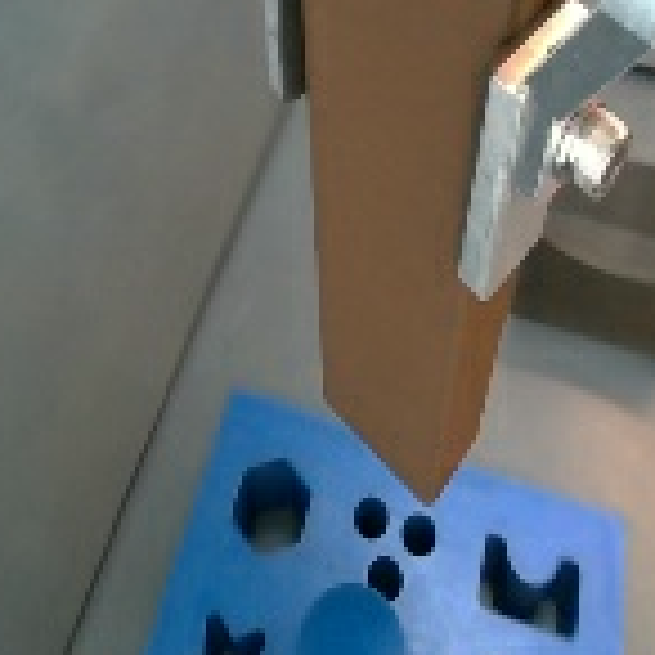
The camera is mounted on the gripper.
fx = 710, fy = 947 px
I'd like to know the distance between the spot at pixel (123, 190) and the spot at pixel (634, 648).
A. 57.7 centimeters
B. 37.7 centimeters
B
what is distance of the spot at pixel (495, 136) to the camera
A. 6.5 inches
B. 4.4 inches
B
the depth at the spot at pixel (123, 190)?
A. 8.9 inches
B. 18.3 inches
B
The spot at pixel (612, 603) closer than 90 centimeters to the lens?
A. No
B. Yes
B
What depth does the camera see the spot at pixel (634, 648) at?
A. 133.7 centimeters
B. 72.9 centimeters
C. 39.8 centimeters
C
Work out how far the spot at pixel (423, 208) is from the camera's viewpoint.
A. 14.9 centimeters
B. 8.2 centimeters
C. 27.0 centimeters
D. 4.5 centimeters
A
